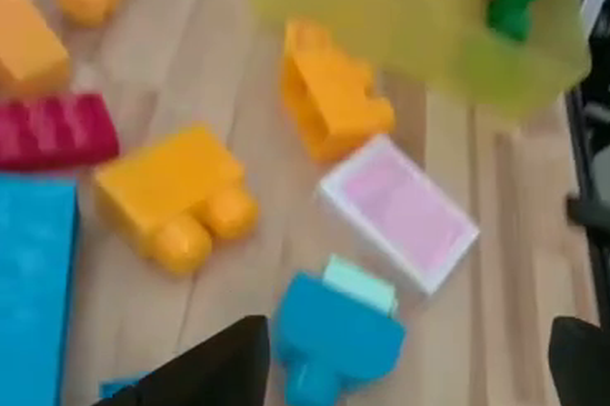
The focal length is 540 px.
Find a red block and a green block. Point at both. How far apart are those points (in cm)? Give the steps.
Red block: pixel (53, 132), depth ≈ 26.0 cm
Green block: pixel (347, 278), depth ≈ 27.6 cm
Offset across the image ≈ 16.0 cm
Depth offset = 27.6 − 26.0 = 1.6 cm
Total distance = √(offset across the image² + depth offset²) = √(16.0² + 1.6²) = 16.1 cm
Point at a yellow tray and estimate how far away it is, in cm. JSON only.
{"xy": [405, 20], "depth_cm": 35.7}
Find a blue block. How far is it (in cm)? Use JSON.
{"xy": [339, 339], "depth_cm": 25.9}
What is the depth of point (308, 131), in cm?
34.0
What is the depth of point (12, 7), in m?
0.27
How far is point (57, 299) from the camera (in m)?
0.22
